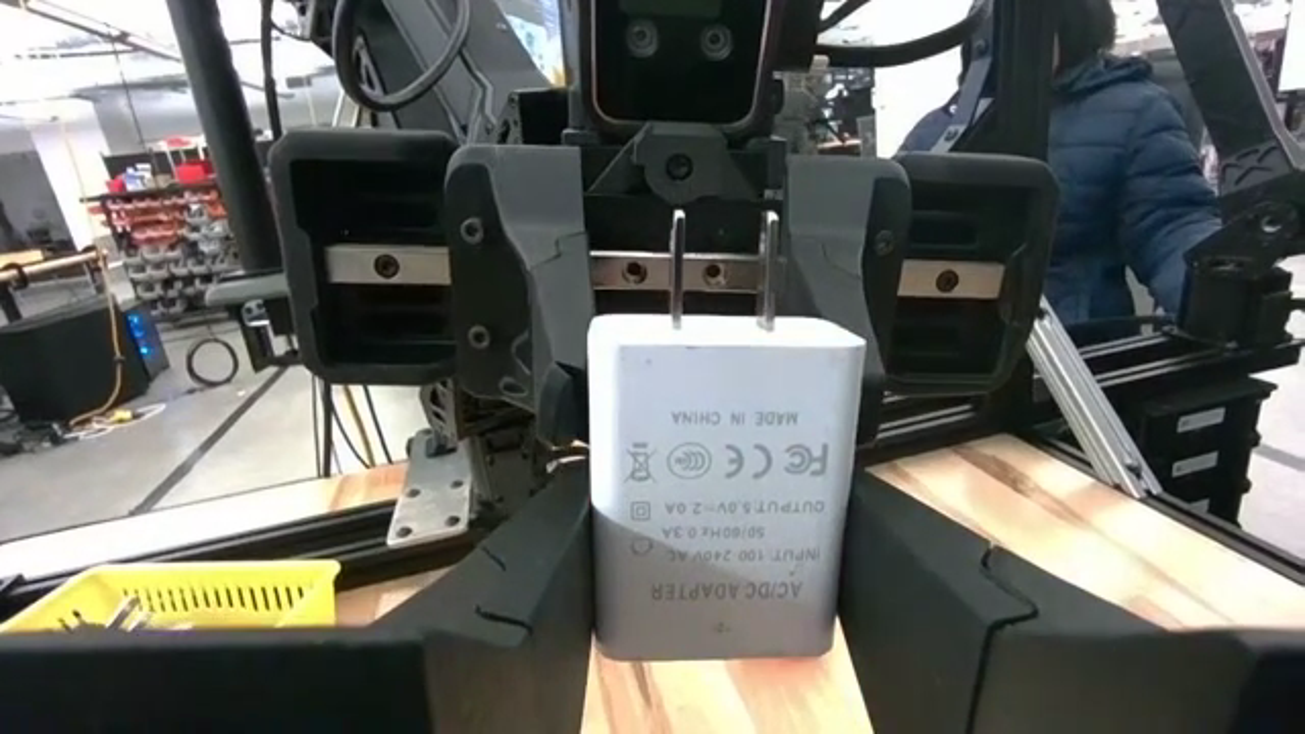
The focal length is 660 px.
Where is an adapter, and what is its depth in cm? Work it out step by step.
Location: (712, 480)
Edges: (590, 485), (851, 485)
Size in the image = 851 − 590 = 261 px
True size ≈ 3.6 cm
Distance = focal length × true size ÷ size in the image = 660 × 3.6 ÷ 261 = 9.1 cm
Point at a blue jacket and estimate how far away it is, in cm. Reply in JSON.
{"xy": [1126, 166], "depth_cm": 104.2}
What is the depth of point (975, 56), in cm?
41.7
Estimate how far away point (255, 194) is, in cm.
73.4
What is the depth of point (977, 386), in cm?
17.8
